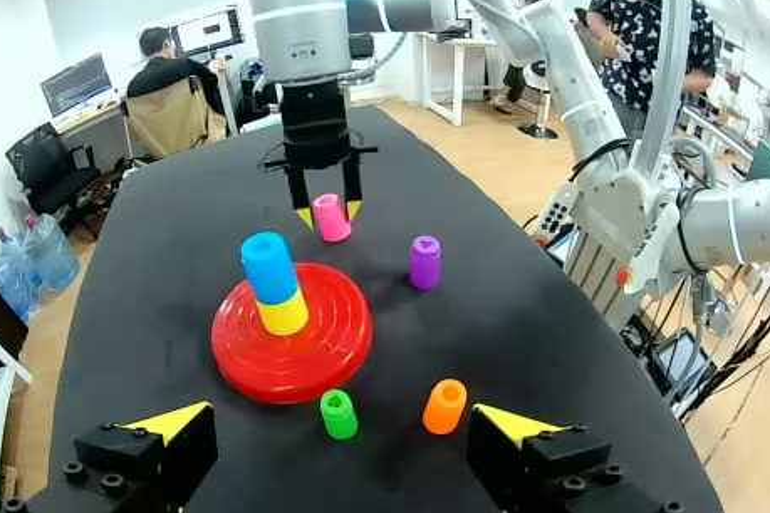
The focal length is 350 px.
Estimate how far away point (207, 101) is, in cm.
180.3
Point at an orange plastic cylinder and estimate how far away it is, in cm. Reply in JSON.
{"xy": [445, 406], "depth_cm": 25.1}
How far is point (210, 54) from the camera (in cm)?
243.6
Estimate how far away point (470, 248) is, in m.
0.447
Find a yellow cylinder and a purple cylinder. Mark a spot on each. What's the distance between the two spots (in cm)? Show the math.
Yellow cylinder: pixel (284, 319), depth ≈ 33.4 cm
Purple cylinder: pixel (426, 255), depth ≈ 37.4 cm
Difference across the image ≈ 16.0 cm
Depth difference = 37.4 - 33.4 = 4.0 cm
Total distance = √(difference across the image² + depth difference²) = √(16.0² + 4.0²) = 16.5 cm
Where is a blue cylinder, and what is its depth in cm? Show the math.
Location: (265, 255)
Edge pixels: (257, 233), (280, 303)
Size in pixels = √((280 - 257)² + (303 - 233)²) = 74 px
Physical size ≈ 6.6 cm
Distance from the camera = focal length · physical size / size in pixels = 350 · 6.6 / 74 = 31.2 cm
